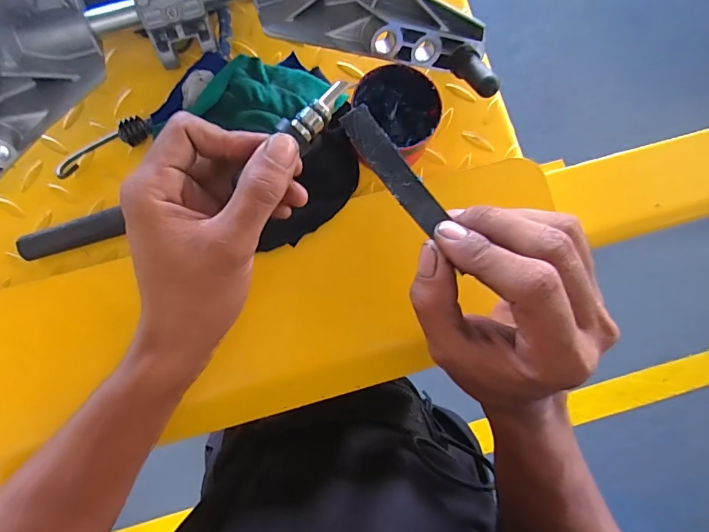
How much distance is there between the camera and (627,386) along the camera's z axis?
1580 millimetres

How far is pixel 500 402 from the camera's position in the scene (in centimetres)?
27.2

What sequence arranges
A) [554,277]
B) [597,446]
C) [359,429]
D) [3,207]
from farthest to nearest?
[597,446] > [359,429] > [3,207] > [554,277]

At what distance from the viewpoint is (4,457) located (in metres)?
0.32

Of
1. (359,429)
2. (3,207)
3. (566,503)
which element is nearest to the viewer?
(566,503)

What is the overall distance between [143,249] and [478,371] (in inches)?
7.48

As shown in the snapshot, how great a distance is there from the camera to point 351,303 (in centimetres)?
34.2

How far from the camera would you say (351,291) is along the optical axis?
1.126 ft

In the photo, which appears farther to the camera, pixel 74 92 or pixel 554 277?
pixel 74 92

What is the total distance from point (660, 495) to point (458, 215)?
72.68 inches

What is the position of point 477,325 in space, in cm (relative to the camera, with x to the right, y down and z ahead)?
(6.6, 3.2, 24.1)

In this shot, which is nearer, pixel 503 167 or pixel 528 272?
pixel 528 272

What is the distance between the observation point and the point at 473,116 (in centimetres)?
37.2

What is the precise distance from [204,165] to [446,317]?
16.5cm

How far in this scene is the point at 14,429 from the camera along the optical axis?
0.32 meters

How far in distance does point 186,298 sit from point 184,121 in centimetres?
9.6

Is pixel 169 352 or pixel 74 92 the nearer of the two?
pixel 169 352

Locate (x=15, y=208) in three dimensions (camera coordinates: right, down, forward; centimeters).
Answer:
(-26.6, -4.5, 33.3)

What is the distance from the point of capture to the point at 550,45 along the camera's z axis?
1.56 metres

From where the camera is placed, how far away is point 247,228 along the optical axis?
22.7cm

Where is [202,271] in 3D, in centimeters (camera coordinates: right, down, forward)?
(-8.0, 0.3, 22.7)

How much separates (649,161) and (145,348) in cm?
45.6

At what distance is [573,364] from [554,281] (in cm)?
4.2
